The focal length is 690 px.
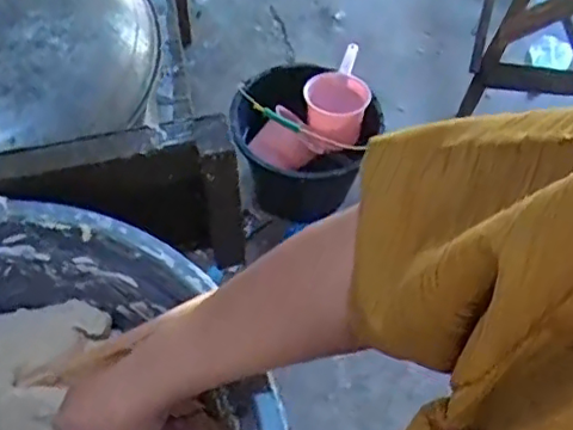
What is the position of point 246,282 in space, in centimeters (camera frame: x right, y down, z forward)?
(-2.3, 3.9, 40.4)

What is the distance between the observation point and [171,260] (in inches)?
19.52

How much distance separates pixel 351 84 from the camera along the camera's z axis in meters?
1.48

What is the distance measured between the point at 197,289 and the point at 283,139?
0.97 m

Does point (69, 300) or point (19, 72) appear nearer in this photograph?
point (69, 300)

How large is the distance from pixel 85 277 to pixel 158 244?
0.09 metres

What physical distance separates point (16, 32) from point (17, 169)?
10.87 inches

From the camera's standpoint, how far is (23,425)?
55.5cm

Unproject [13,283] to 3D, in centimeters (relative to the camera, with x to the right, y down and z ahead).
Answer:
(-22.2, 5.6, 57.4)

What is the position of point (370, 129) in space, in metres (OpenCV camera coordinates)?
(0.184, -0.187, 1.499)

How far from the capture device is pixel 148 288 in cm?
53.1

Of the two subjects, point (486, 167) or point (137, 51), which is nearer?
point (486, 167)

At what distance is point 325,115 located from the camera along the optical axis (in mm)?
1503

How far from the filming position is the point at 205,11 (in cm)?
207.4

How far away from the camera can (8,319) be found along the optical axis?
59.2 centimetres

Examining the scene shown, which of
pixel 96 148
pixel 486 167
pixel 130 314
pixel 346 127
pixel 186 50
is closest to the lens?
pixel 486 167

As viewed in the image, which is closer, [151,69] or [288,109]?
[151,69]

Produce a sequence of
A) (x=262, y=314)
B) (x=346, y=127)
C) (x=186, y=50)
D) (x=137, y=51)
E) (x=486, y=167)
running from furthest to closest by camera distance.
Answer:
1. (x=186, y=50)
2. (x=346, y=127)
3. (x=137, y=51)
4. (x=262, y=314)
5. (x=486, y=167)

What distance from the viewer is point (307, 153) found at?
4.743 ft

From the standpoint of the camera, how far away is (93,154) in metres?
0.52

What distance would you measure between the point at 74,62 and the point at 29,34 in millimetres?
57

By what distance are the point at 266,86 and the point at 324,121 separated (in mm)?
150

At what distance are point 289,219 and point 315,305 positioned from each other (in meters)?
1.19
